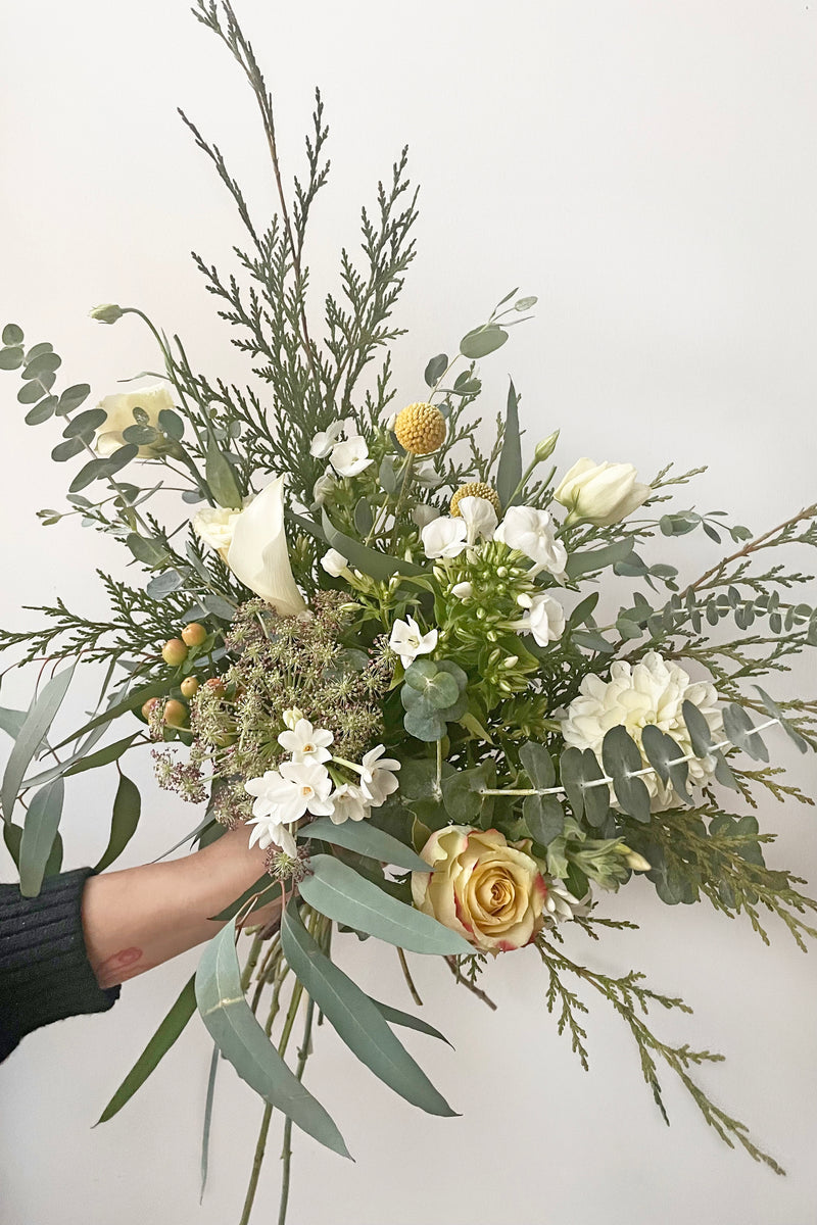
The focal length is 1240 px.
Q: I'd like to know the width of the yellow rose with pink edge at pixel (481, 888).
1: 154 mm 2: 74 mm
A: 2
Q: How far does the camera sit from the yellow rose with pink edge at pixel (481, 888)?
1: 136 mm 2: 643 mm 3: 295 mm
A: 2
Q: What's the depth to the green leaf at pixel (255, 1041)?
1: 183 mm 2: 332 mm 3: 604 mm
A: 3
